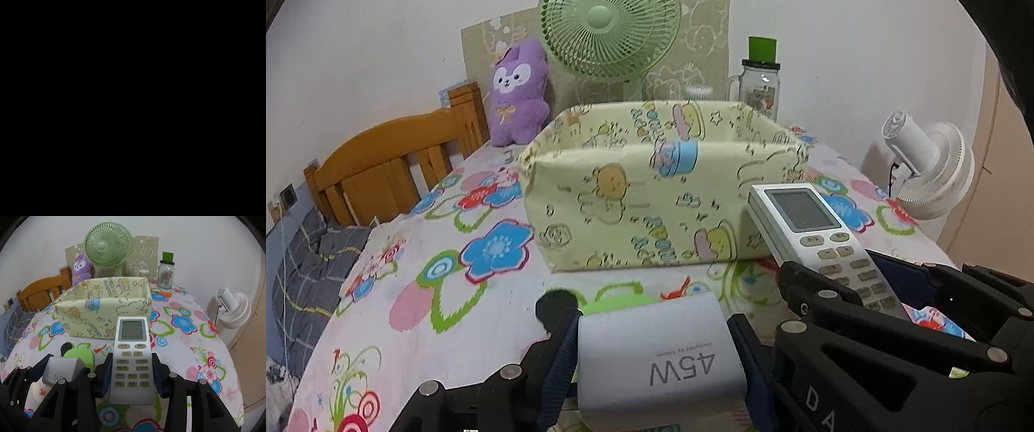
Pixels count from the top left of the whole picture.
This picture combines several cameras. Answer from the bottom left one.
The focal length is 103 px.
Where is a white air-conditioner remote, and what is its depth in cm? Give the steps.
Pixel: (132, 360)
Edge pixels: (112, 360), (152, 360)
Apparent size = 152 - 112 = 40 px
Real size ≈ 4.2 cm
Distance = focal length * real size / apparent size = 103 * 4.2 / 40 = 10.8 cm
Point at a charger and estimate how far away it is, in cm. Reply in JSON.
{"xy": [61, 373], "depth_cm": 9.2}
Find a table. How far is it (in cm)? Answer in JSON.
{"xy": [191, 342], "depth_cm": 21.4}
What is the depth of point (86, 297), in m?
0.288
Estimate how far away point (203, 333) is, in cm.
23.2
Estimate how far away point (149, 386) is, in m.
0.087
